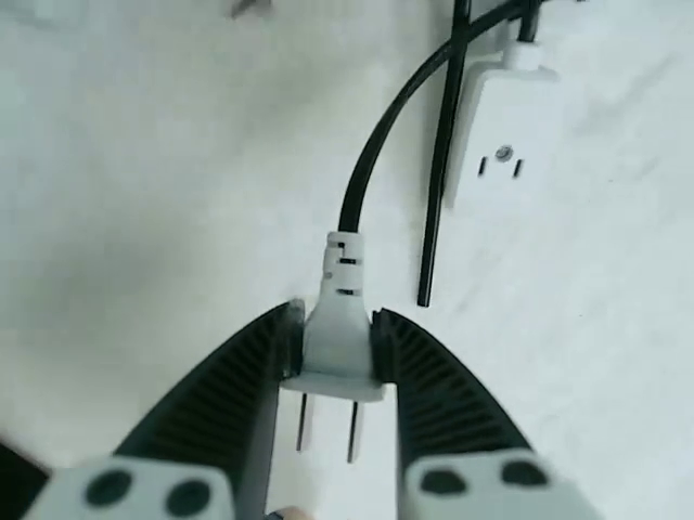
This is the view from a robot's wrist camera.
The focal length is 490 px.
Distance of the plug seen at (338, 345) from the lens? Round it. Tell me briefly.
Answer:
5 inches or so.
How much distance lies between the plug seen at (338, 345) and point (382, 94), point to point? Round it. Tell me briefly.
Answer:
Close to 4 inches.
Compute the depth of point (158, 446) in camera coordinates. Round it. Tell me briefly.
Answer:
Roughly 3 inches.
Give the depth of point (382, 94) relative to the camera. Round it. Tell me briefly.
Answer:
7 inches from the camera.
Distance of point (380, 328) from the lens? Round it. Answer in a sentence.
Answer:
It's 5 inches away.
Distance of point (50, 255) from the lens? Round it. Tell me briefly.
Answer:
About 8 inches from the camera.
